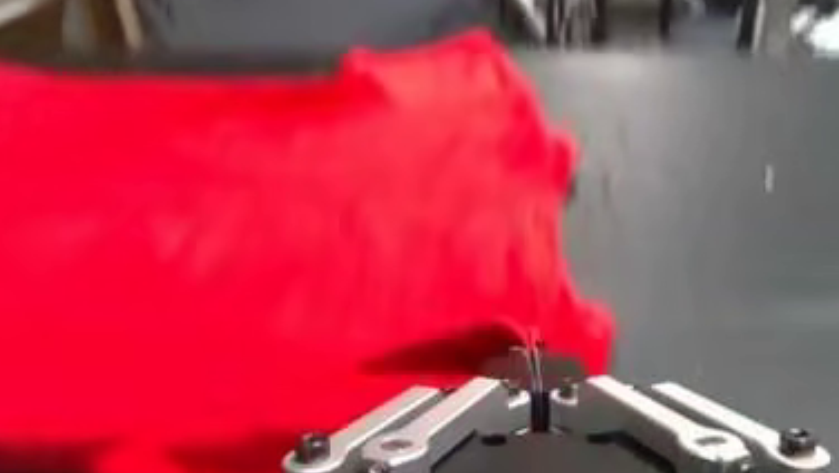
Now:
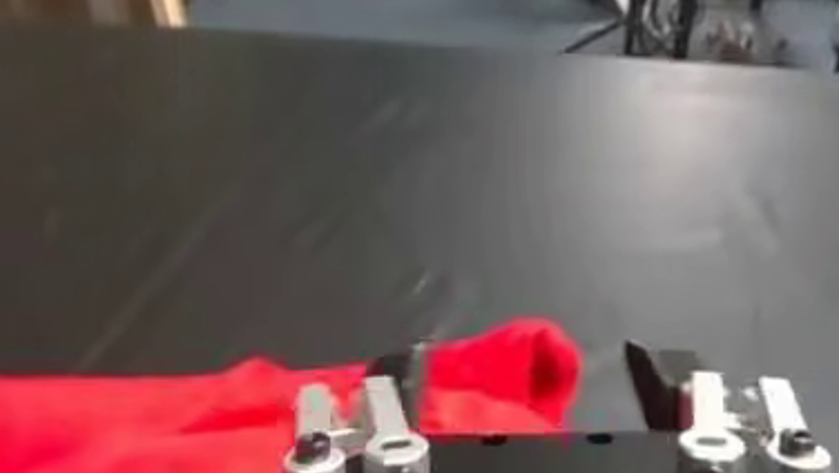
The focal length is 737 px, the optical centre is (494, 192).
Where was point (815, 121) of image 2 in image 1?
[660, 80]
